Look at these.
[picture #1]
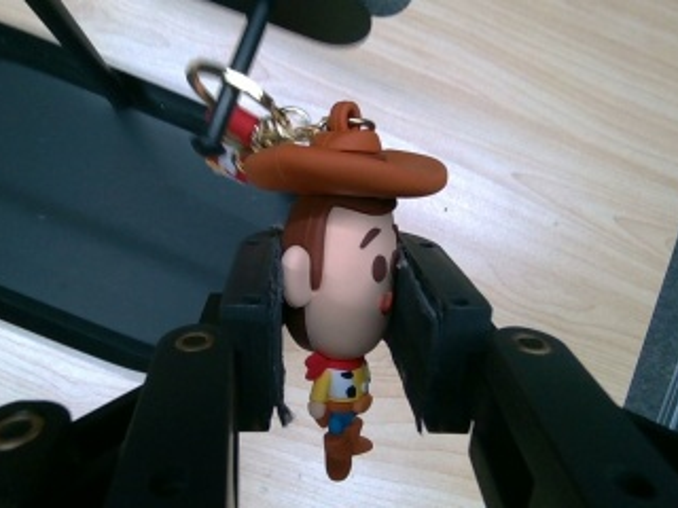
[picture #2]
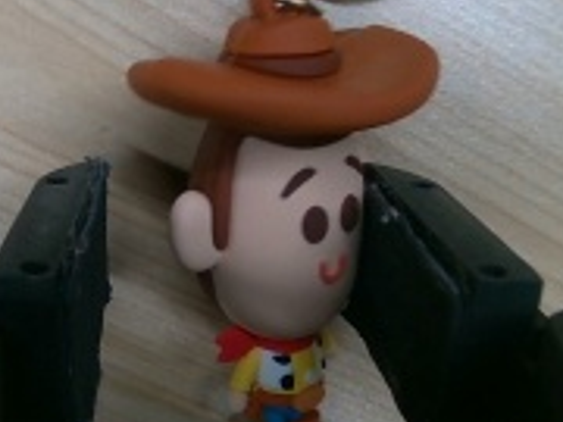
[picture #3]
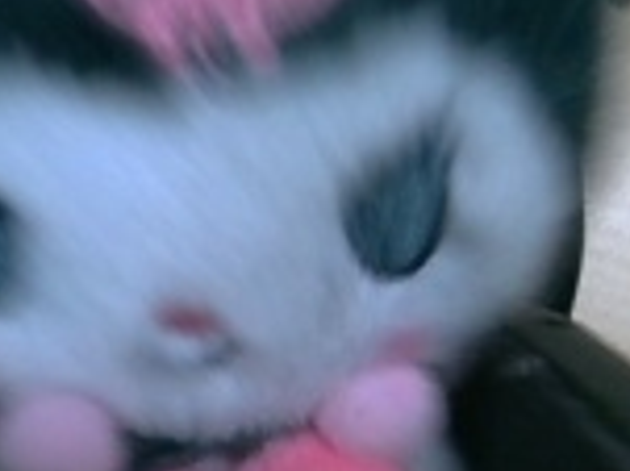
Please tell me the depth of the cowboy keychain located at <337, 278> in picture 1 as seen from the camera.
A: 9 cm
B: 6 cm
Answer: A
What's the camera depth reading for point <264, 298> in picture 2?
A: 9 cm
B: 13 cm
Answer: A
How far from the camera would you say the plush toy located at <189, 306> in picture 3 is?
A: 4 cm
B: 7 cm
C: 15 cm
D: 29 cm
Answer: B
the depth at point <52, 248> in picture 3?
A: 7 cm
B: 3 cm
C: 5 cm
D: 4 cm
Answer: A
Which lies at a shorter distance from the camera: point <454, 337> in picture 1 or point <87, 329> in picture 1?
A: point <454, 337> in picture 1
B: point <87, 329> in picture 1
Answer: A
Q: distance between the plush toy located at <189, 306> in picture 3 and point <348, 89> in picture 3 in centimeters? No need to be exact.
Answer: 2 cm.
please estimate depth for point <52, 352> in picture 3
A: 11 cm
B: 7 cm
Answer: B
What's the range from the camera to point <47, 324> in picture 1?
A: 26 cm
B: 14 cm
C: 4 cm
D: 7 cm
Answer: A
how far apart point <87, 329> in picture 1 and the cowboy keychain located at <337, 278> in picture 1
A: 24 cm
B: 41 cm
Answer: A
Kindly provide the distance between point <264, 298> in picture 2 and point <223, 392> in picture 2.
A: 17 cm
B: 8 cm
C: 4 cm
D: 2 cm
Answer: C
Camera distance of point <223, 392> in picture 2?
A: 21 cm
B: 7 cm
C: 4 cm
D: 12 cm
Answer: D
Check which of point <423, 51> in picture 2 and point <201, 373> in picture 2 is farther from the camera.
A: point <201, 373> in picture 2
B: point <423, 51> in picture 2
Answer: A
